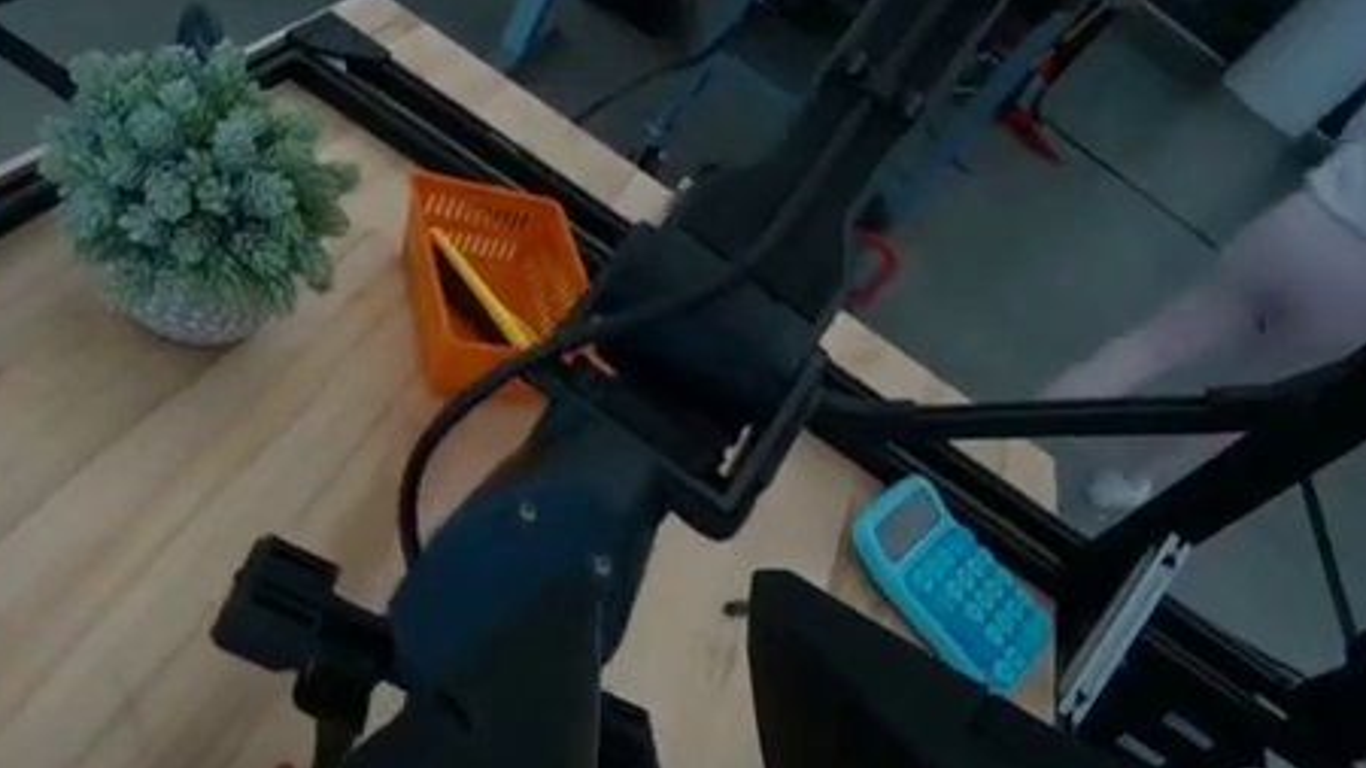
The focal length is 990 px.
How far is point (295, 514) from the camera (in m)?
0.518
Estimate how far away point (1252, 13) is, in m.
4.973
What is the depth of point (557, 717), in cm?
7.8
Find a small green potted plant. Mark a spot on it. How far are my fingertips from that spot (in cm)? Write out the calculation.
Where the fingertips would meet: at (686, 625), depth ≈ 11.0 cm
Small green potted plant: at (201, 189), depth ≈ 45.9 cm
Forward = object depth - fingertip depth = 45.9 - 11.0 = 34.9 cm
Right of the fingertips ≈ -19.4 cm
Down from the fingertips ≈ -14.3 cm
Total distance = √(forward² + right² + down²) = √(34.9² + (-19.4)² + (-14.3)²) = 42.4 cm
